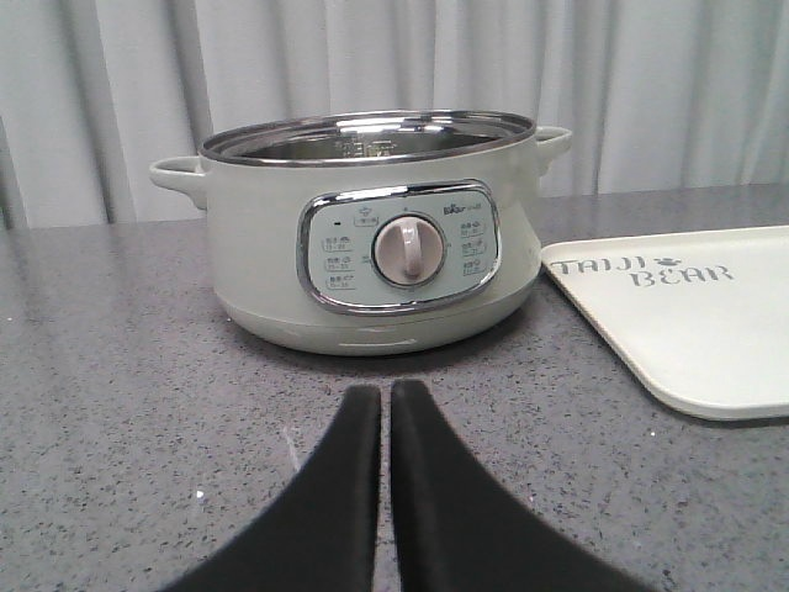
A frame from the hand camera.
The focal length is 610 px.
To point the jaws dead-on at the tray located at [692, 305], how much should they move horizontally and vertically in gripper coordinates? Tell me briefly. The gripper should go 9.0 in right and 4.5 in down.
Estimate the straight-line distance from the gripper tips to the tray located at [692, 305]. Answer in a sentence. The tray located at [692, 305] lies roughly 15.3 in from the fingertips.
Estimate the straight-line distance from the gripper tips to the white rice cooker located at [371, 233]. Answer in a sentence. The white rice cooker located at [371, 233] lies roughly 8.8 in from the fingertips.
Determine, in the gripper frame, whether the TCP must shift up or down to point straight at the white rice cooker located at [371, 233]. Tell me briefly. It's down.
